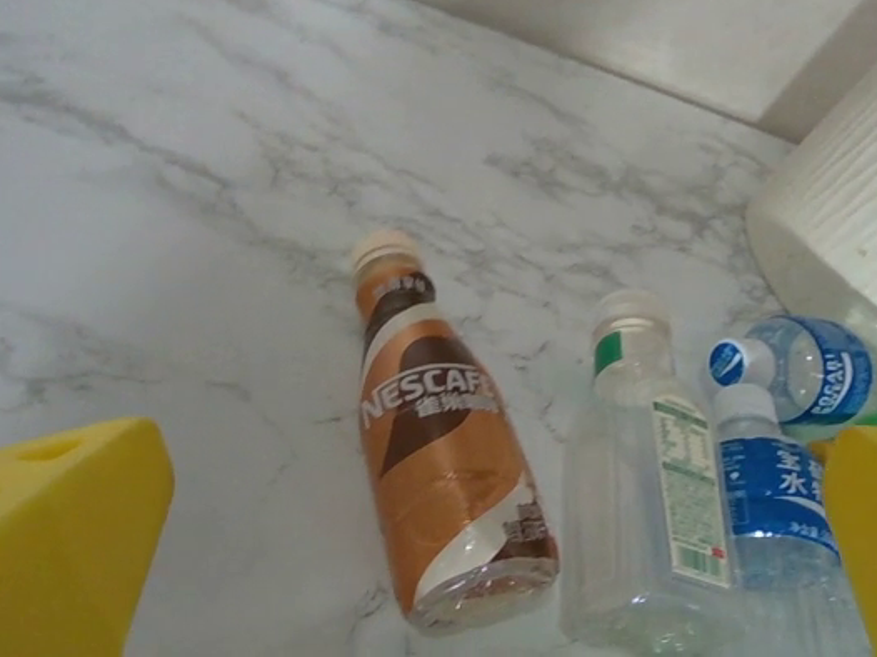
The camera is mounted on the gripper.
Would the centre of the photo get closer to the blue-labelled bottle located at column 772, row 499 if the blue-labelled bottle located at column 772, row 499 were nudged slightly rightward?
=> No.
If a crop mistakenly cut the blue-labelled bottle located at column 772, row 499 out of the photo, which half was kept, right or left?
=> Left.
Measuring sideways from the white-capped bottle located at column 642, row 499, which edge of the frame, left or right, could a ruler reach only in the longest distance?
=> Left.
